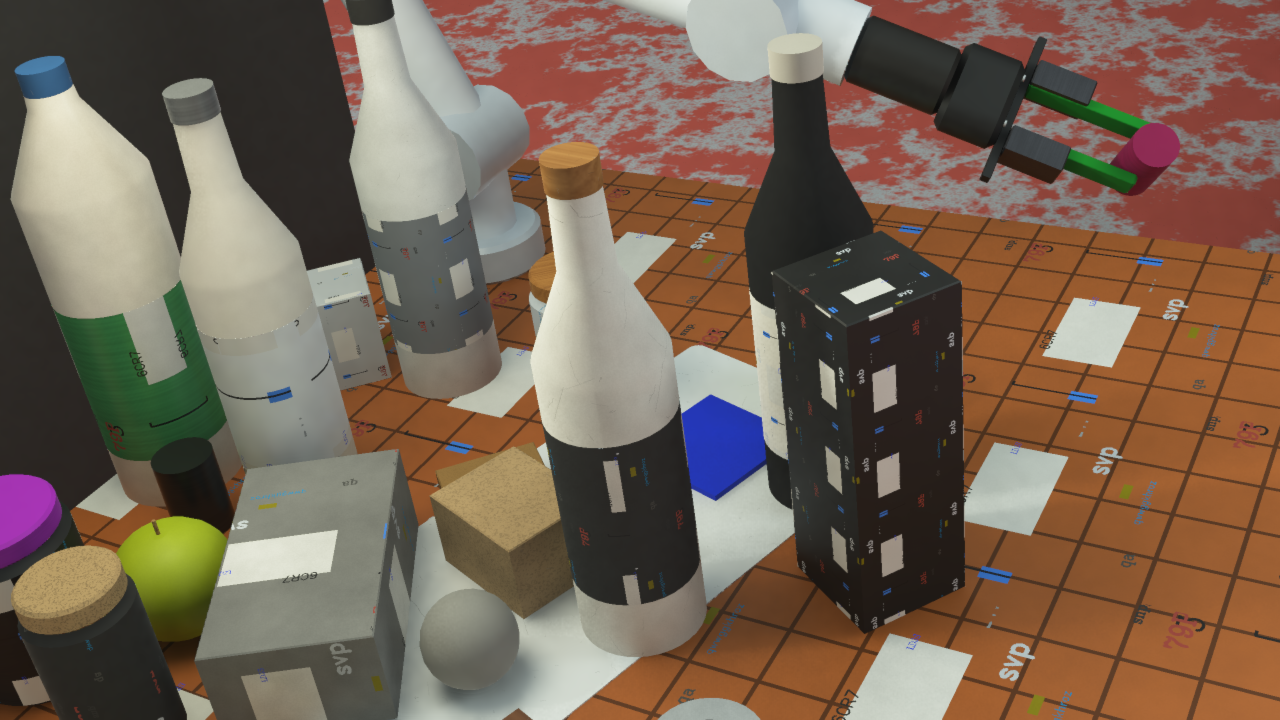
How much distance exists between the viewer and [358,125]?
1040 millimetres

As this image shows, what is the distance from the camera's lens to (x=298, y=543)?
89.7 centimetres

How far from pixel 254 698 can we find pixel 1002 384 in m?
0.543

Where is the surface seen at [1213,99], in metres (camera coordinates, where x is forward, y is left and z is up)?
(2.867, -1.089, 0.495)

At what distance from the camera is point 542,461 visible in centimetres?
100.5

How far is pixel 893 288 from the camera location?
77.8 centimetres

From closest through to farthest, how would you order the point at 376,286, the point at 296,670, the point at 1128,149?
the point at 296,670, the point at 1128,149, the point at 376,286

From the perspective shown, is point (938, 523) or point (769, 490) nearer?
point (938, 523)

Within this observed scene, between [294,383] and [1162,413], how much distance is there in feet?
1.872

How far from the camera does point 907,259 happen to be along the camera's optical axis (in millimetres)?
801

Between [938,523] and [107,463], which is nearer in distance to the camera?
[938,523]

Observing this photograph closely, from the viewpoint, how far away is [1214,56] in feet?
9.945

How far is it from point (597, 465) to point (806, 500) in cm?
14.3

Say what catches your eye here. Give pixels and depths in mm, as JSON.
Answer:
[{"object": "jar", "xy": [93, 639], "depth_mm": 789}, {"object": "box", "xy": [313, 593], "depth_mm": 856}]

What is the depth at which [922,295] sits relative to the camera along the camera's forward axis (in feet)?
2.523

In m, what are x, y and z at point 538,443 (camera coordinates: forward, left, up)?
(1.066, 0.072, -0.059)

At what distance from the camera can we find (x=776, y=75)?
2.718 feet

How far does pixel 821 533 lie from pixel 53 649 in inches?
16.60
